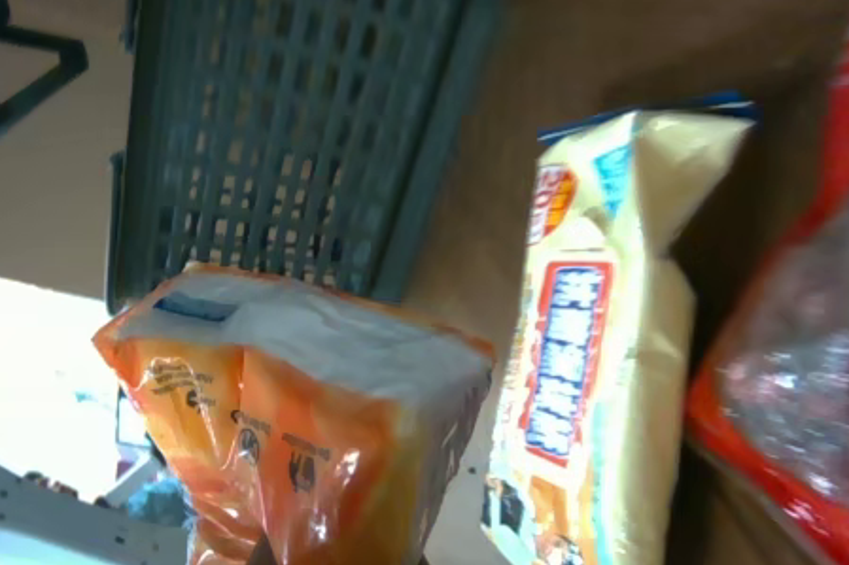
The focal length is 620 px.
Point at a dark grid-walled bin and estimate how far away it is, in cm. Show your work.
Position in the image: (299, 89)
Edge pixels: (127, 153), (445, 153)
Span in pixels = 445 - 127 = 318 px
True span ≈ 27.8 cm
Depth = focal length * true span / span in pixels = 620 * 27.8 / 318 = 54.2 cm
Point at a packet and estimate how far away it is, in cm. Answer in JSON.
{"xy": [587, 435], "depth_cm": 23.4}
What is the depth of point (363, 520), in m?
0.067
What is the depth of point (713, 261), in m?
0.235
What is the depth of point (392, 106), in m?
0.525
